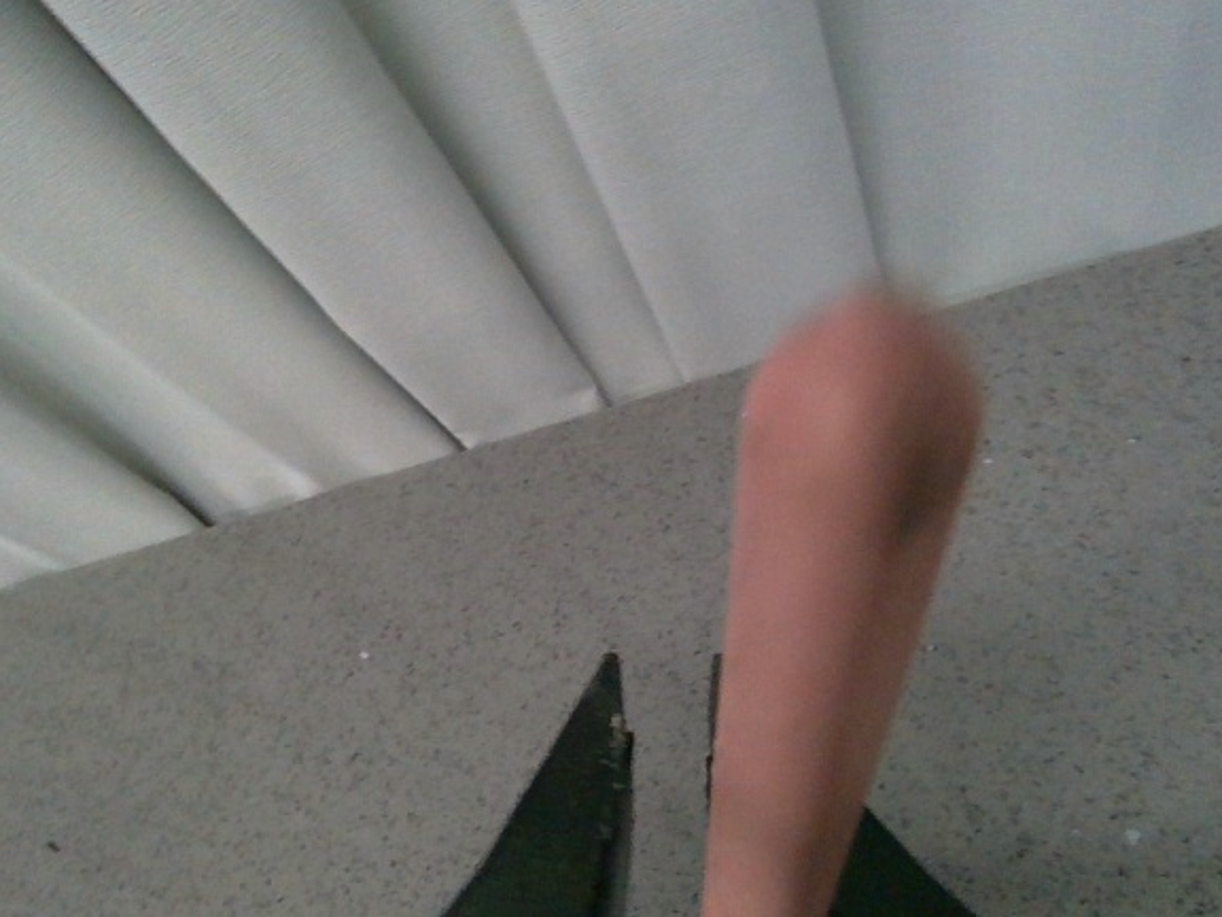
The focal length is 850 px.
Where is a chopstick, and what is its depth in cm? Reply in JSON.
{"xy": [830, 627], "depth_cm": 4.5}
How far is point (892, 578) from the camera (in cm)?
4.3
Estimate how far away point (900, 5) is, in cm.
28.6
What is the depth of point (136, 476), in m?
0.495
